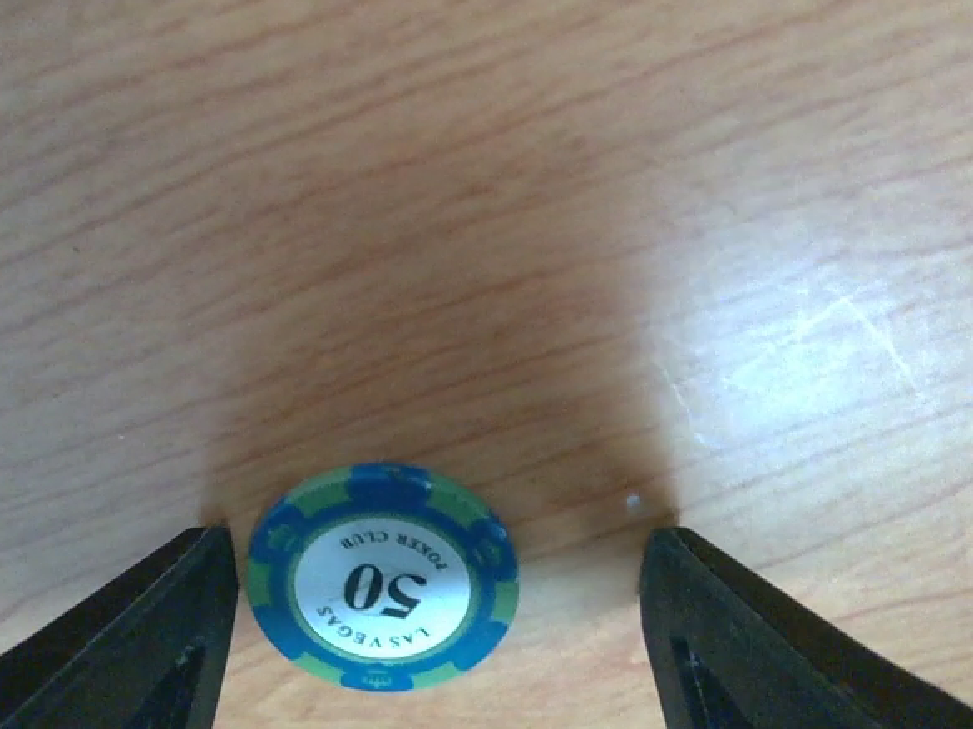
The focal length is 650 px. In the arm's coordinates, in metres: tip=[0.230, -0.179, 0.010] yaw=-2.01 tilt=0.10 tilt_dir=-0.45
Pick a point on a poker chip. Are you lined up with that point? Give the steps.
Poker chip: pixel (383, 570)
Where the gripper would land: (439, 567)
Gap right in the image ≈ -0.008 m
Gap up in the image ≈ 0.001 m
Image right, in the arm's axes = (cos(yaw), sin(yaw)) = (cos(-2.01), sin(-2.01)) = (-0.425, -0.905)
Image up, in the arm's axes = (-sin(yaw), cos(yaw)) = (0.905, -0.425)
Move = gap right × image right + gap up × image up = -0.008 × (-0.425, -0.905) + 0.001 × (0.905, -0.425) = (0.004, 0.007) m
Target = tip + move = (0.230, -0.179) + (0.004, 0.007) = (0.234, -0.172) m
Distance to move = √(0.004² + 0.007²) = 0.008 m
Lined up (within 0.02 m)? 0.008 < 0.02, so yes
